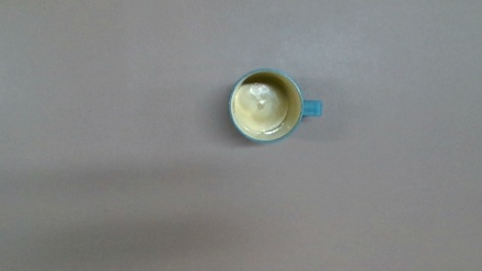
Input: How far does the camera sit from the cup?
A. 11.7 inches B. 21.9 inches
Output: B. 21.9 inches
Input: Does the cup surpass 2 inches in width?
A. No B. Yes
Output: B. Yes
